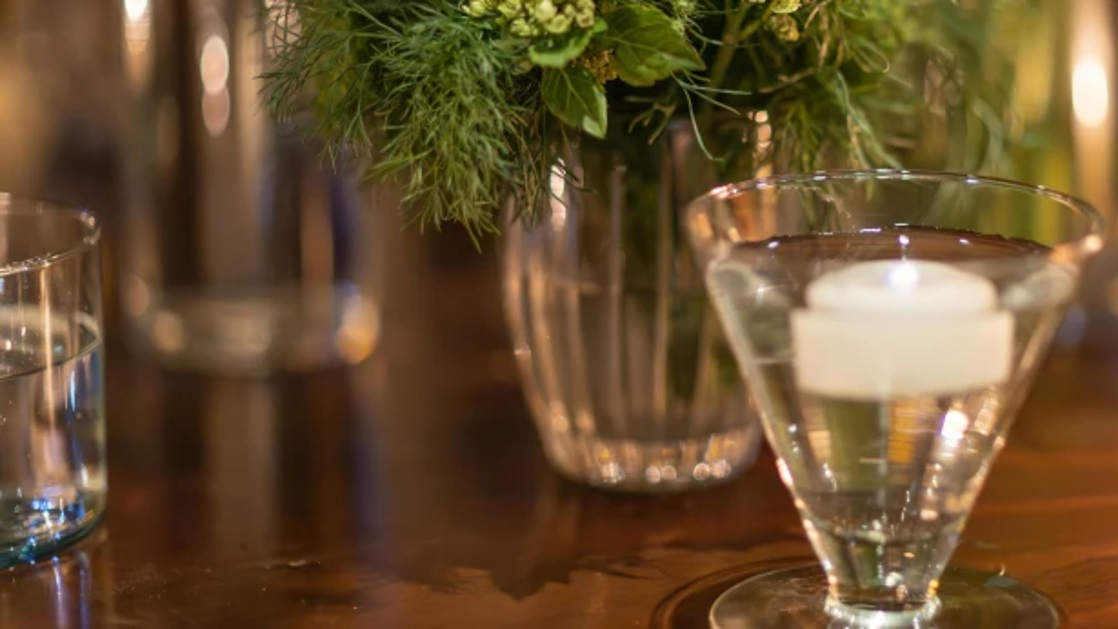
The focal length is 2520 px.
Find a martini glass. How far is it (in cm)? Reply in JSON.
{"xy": [889, 375], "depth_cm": 53.6}
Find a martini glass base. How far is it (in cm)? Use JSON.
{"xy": [951, 613], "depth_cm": 57.3}
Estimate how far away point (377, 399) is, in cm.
74.6
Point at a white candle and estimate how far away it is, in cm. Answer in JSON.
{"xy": [900, 331], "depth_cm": 53.2}
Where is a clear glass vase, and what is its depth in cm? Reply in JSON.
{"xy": [626, 324], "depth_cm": 64.7}
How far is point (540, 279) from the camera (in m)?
0.66
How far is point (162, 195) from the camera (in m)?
0.78
